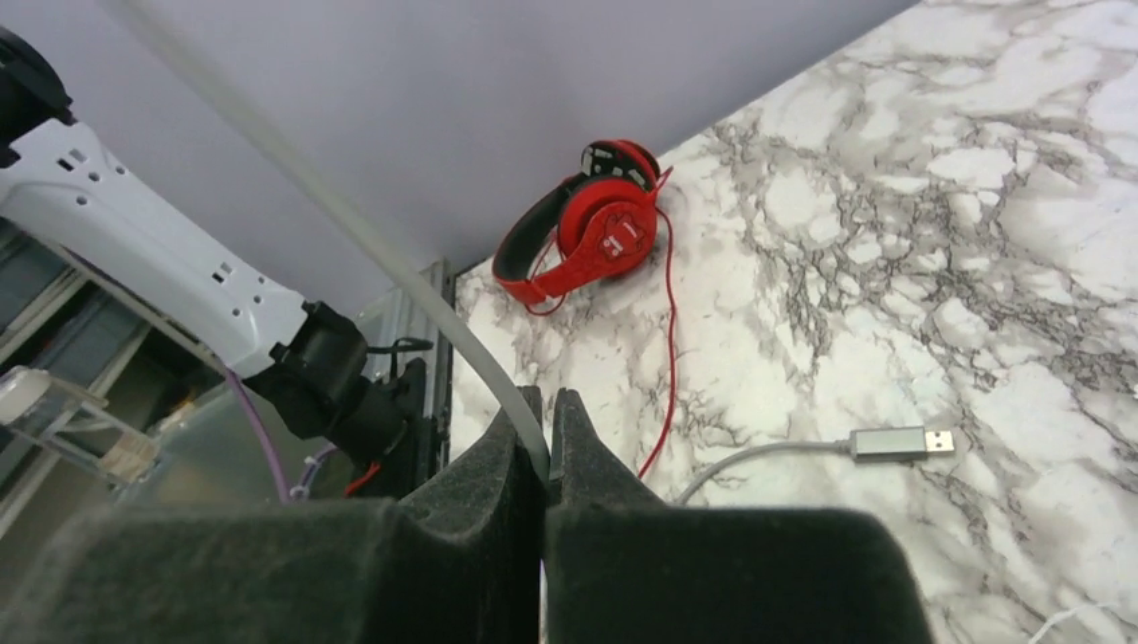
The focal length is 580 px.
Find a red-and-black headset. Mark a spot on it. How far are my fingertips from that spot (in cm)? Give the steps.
Where the fingertips would meet: pixel (551, 399), depth ≈ 14.9 cm
Red-and-black headset: pixel (599, 208), depth ≈ 48.9 cm
Forward = object depth - fingertip depth = 48.9 - 14.9 = 34.0 cm
Right of the fingertips ≈ 2.8 cm
Down from the fingertips ≈ -11.7 cm
Total distance = √(forward² + right² + down²) = √(34.0² + 2.8² + (-11.7)²) = 36.1 cm
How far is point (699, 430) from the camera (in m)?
0.38
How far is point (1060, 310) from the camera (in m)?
0.31
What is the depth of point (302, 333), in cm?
45.3
